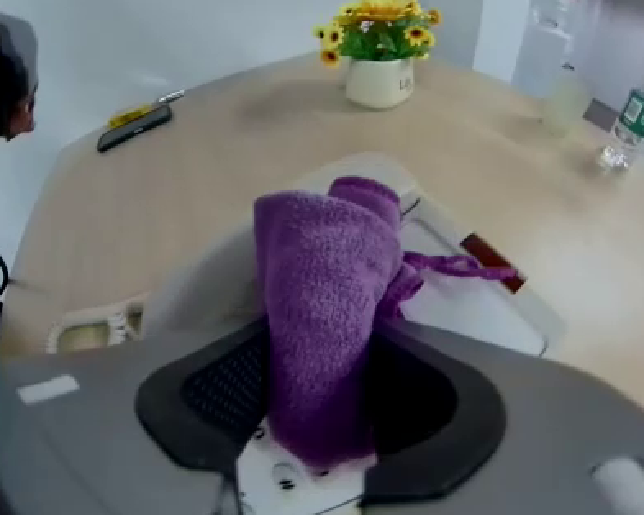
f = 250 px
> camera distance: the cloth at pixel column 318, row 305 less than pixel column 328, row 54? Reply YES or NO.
YES
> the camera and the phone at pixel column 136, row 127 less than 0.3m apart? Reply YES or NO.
NO
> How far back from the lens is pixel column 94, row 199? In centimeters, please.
28.9cm
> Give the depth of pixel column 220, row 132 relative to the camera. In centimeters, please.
34.9cm
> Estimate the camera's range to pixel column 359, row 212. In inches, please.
3.3in
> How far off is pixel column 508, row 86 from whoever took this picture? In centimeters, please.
38.3cm
